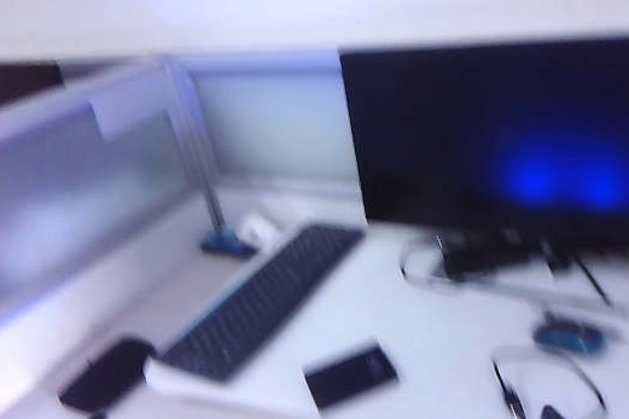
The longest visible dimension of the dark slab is 119 mm.
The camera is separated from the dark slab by 775 mm.
